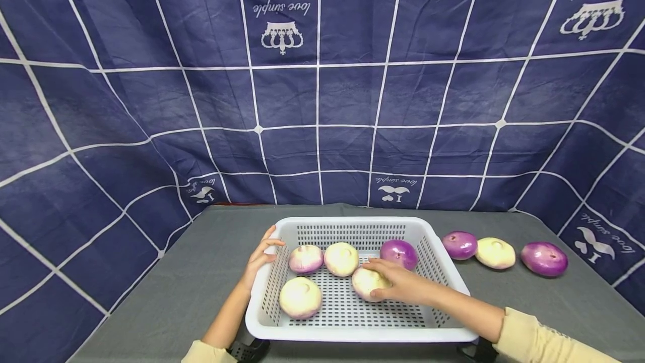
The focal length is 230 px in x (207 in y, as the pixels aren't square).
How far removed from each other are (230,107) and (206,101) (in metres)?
0.06

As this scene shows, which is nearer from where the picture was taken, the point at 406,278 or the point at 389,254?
the point at 406,278

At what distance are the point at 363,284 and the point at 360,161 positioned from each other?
360mm

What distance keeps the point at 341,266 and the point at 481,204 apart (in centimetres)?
48.0

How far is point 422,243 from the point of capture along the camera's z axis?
507mm

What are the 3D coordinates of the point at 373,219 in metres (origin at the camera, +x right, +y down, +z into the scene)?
(0.110, 0.099, 0.539)

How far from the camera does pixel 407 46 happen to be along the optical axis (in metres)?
0.48

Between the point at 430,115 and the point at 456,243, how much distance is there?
1.110ft

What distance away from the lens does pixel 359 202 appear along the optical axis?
76.1 centimetres

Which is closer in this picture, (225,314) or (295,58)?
(225,314)

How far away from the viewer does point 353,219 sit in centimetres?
53.8

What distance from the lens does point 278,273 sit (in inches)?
18.13

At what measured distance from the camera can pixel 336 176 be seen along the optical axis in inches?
28.03

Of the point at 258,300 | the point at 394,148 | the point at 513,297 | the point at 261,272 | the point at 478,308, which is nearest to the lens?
the point at 478,308

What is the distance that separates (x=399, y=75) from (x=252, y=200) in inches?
22.84

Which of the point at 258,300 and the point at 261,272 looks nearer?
the point at 258,300

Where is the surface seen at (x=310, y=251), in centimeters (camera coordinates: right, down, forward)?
(-3.6, 16.8, 50.5)

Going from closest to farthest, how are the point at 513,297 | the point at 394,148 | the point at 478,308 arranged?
the point at 478,308
the point at 513,297
the point at 394,148

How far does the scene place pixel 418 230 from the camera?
51.4 cm

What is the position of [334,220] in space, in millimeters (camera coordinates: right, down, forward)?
(20, 101, 538)

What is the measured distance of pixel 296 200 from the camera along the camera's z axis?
0.75m

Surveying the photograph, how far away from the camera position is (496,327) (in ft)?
0.96

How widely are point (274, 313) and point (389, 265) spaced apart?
22.6 centimetres
